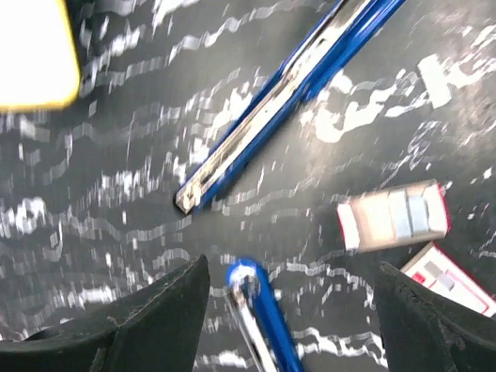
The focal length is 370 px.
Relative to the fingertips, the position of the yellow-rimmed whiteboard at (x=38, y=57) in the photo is higher.
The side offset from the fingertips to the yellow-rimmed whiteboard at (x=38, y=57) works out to 20.2 centimetres to the left.
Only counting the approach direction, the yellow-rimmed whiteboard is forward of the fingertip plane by 20.4 centimetres.
